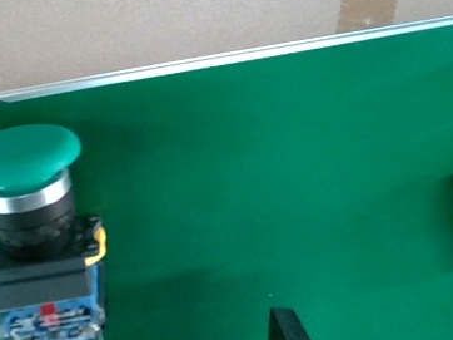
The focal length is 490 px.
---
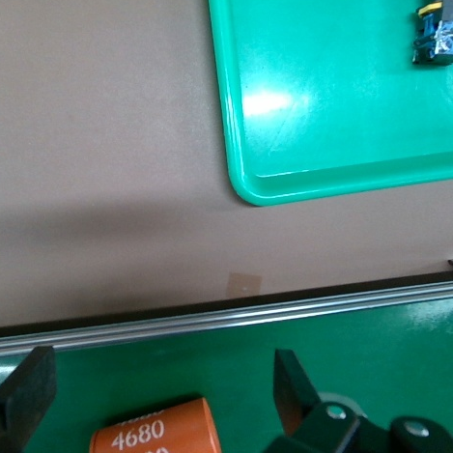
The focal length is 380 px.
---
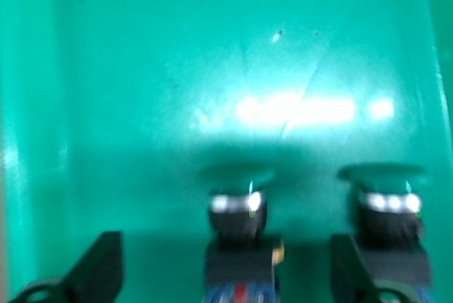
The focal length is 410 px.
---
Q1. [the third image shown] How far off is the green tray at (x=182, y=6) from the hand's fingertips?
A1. about 5.3 inches

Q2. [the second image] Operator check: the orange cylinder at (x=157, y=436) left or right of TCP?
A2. left

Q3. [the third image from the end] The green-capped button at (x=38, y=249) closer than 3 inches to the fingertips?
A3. yep

